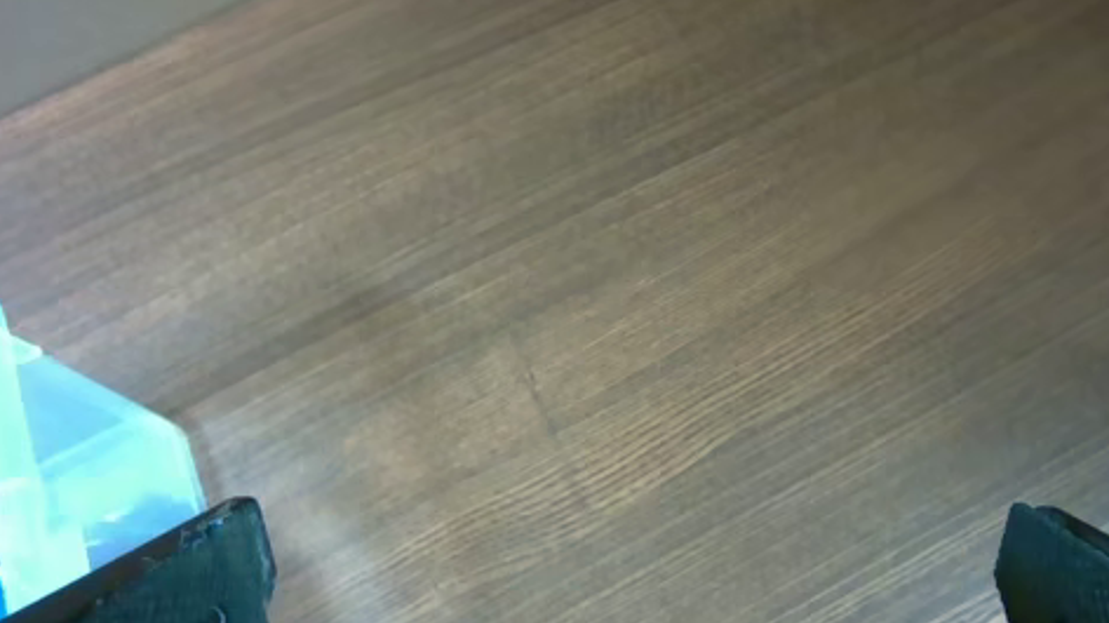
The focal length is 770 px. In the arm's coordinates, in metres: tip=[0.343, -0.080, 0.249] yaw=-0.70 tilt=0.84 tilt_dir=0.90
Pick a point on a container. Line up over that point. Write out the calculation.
Container: at (10, 523)
Where the gripper would land: (674, 575)
Offset right in the image ≈ -0.195 m
Offset up in the image ≈ 0.011 m
Image right, in the arm's axes = (cos(yaw), sin(yaw)) = (cos(-0.70), sin(-0.70)) = (0.765, -0.644)
Image up, in the arm's axes = (-sin(yaw), cos(yaw)) = (0.644, 0.765)
Move = offset right * image right + offset up * image up = -0.195 * (0.765, -0.644) + 0.011 * (0.644, 0.765) = (-0.142, 0.134) m
New position = tip + move = (0.343, -0.080) + (-0.142, 0.134) = (0.201, 0.054) m
Length of the move = sqrt((-0.142)^2 + 0.134^2) = 0.195 m
Lined up to begin with (within 0.02 m)? 0.195 >= 0.02, so no
